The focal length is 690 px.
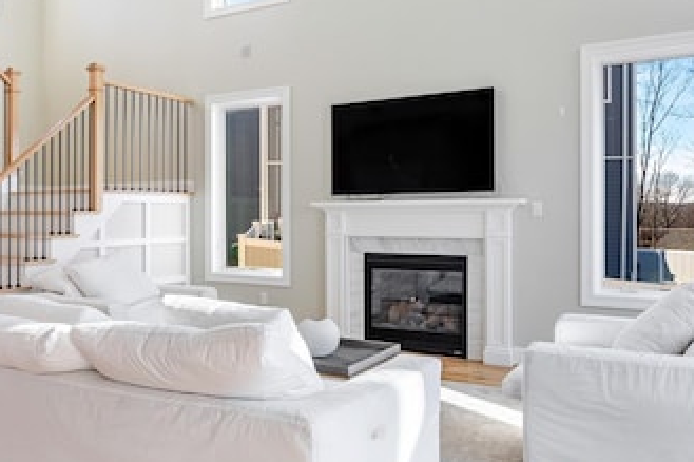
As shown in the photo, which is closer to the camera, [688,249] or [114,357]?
[114,357]

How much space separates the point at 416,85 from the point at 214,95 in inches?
81.0

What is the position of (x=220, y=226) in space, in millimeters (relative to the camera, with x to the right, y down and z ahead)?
(-1278, -44, 6759)

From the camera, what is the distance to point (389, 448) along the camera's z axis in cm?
240

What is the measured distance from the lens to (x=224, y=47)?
6.57 metres

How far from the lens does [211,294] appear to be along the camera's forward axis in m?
5.34

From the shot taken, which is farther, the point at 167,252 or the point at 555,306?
the point at 167,252

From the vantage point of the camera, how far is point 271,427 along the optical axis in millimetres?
2033

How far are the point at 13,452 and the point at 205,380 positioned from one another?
3.62ft

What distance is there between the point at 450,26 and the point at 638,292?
2.41 meters

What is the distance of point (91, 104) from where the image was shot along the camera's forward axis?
5.49 metres

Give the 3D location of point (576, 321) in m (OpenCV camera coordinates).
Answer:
(1.21, 0.48, 3.93)

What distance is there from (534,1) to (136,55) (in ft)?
13.4

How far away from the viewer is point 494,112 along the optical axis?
5426 mm

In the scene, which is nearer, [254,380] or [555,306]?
[254,380]

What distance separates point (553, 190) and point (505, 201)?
1.12ft

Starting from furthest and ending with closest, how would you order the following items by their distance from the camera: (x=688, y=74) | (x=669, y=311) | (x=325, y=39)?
(x=325, y=39), (x=688, y=74), (x=669, y=311)

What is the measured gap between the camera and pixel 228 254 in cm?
679

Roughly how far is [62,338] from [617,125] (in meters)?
4.17

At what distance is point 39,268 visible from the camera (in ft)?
16.4

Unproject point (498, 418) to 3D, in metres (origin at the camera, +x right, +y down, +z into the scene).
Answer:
(0.83, 1.05, 4.08)

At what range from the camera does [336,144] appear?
236 inches

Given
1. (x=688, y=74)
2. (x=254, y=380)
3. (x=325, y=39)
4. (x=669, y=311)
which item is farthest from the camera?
(x=325, y=39)
